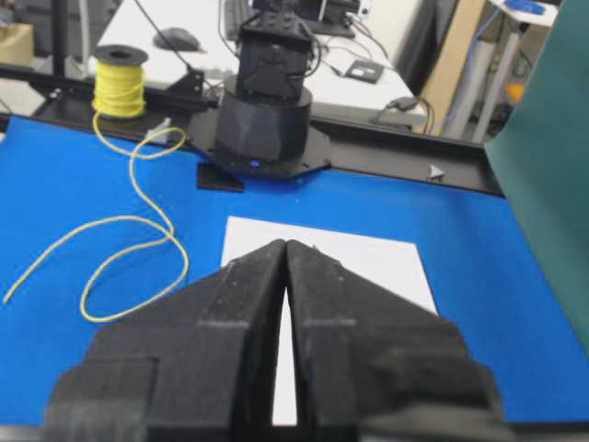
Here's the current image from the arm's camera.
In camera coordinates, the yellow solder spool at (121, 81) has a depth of 0.79 metres.
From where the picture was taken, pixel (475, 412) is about 0.07 metres away.
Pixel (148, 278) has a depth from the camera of 0.55 metres.
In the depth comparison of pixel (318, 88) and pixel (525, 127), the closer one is pixel (525, 127).
